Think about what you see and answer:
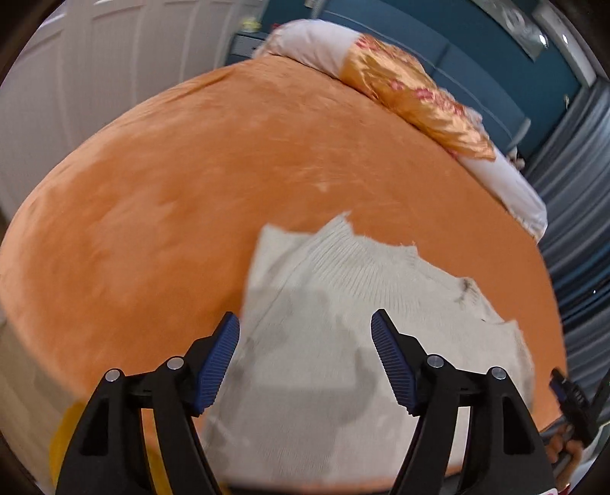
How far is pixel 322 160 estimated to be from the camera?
0.398m

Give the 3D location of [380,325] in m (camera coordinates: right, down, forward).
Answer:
(0.035, 0.034, 0.103)

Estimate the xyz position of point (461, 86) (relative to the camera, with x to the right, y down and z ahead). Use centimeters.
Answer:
(117.0, -126.4, 113.9)

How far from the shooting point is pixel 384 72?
26.81 inches

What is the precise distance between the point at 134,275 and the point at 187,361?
0.160 meters

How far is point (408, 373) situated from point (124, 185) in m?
0.326

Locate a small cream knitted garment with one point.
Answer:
[343, 304]

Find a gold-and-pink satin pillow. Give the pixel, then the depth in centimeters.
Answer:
[412,95], 70.2 centimeters

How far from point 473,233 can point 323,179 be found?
18.13 inches

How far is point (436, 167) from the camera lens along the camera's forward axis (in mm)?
672

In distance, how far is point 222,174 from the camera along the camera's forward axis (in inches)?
11.35

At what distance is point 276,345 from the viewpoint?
0.626ft

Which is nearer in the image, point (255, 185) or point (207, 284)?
point (207, 284)

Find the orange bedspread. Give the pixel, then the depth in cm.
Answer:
[190, 171], 27.0 cm

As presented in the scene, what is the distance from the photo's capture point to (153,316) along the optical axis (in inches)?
6.61

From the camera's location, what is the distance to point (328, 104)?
23.44 inches

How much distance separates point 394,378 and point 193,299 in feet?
0.582

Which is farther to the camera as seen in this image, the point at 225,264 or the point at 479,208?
the point at 479,208

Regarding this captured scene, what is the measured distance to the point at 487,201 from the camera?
0.810 meters

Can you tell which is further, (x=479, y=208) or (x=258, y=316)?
(x=479, y=208)
